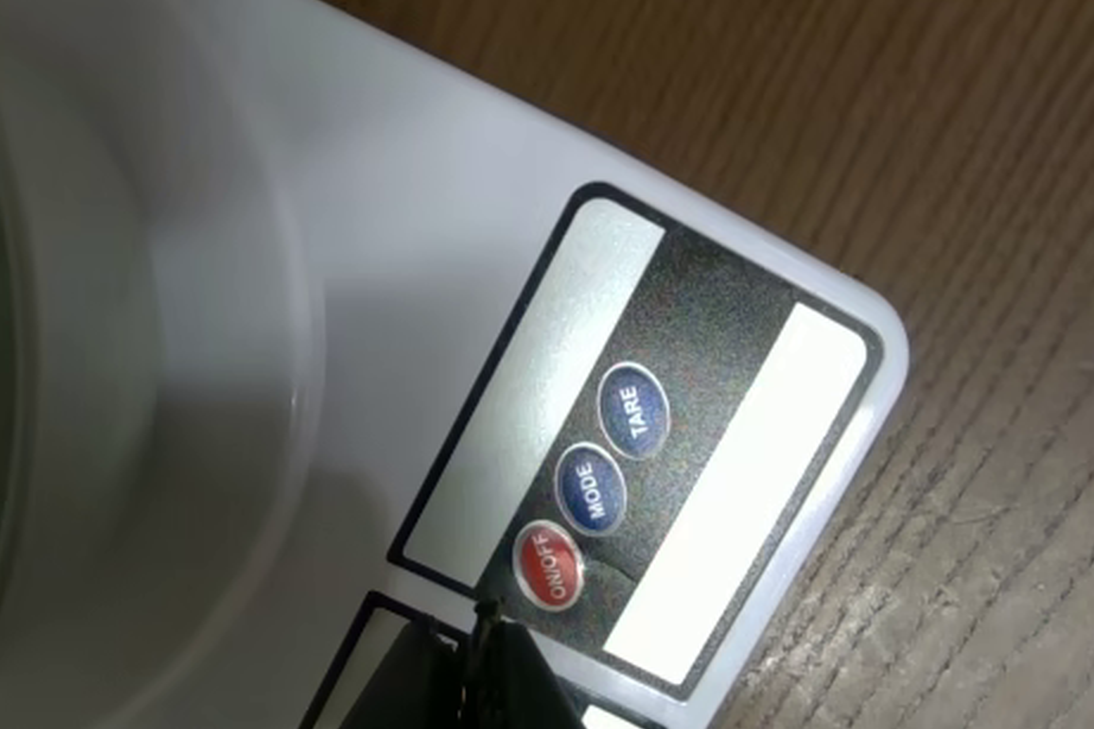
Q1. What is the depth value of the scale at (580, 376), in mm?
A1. About 121 mm from the camera.

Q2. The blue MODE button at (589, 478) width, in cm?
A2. It measures about 1.1 cm.

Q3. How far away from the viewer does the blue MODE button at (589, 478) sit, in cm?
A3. The depth is 12.4 cm.

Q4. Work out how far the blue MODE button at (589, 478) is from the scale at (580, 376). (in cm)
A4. I'd say 1.7 cm.

